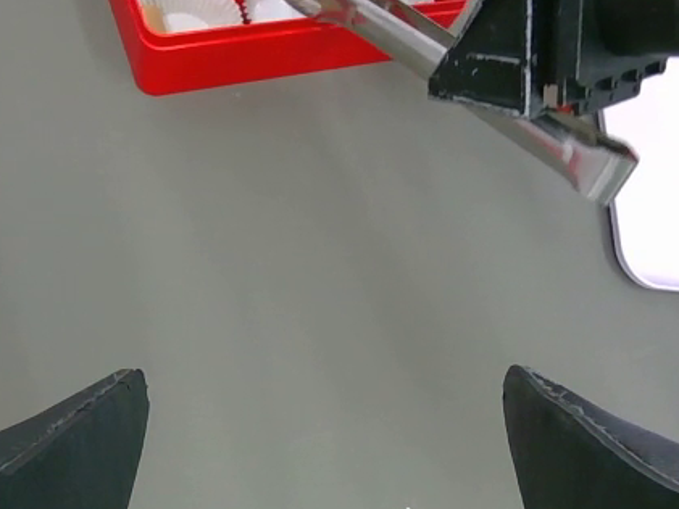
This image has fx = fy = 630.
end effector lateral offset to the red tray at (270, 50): 3.8 cm left.
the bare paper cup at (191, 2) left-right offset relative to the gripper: 9.5 cm left.
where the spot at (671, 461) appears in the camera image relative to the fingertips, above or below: Below.
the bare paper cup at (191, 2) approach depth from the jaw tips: 36.3 cm.
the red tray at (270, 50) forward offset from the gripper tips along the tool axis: 32.5 cm.
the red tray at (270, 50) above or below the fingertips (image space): Above.
